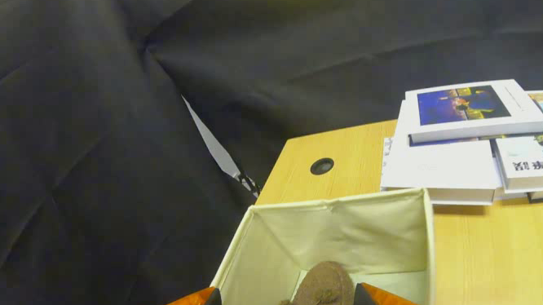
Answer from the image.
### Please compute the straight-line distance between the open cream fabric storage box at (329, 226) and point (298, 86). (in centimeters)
55.8 cm

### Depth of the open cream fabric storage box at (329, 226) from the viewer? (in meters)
0.270 m

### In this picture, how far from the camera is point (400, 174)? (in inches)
13.9 in

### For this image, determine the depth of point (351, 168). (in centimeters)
52.8 cm

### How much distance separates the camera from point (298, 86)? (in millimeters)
735 mm

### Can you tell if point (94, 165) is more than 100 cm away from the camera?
No

